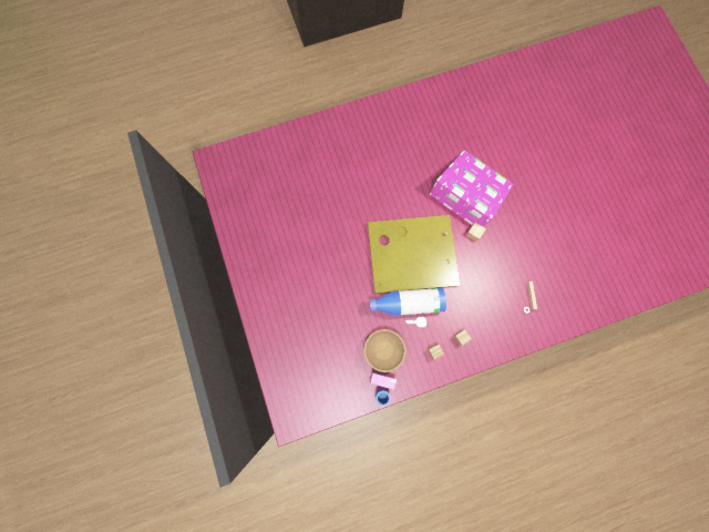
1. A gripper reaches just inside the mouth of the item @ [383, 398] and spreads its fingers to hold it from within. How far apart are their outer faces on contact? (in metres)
0.024 meters
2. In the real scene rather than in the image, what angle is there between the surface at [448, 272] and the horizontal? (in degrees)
0 degrees
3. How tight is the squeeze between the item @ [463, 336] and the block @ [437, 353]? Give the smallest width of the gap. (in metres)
0.043 meters
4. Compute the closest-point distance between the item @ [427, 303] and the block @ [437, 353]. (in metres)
0.072 meters
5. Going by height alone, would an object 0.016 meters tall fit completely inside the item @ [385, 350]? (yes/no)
yes
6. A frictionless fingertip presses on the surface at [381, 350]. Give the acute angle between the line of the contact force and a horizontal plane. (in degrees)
89 degrees
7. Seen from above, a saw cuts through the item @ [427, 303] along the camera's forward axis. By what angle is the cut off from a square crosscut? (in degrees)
4 degrees
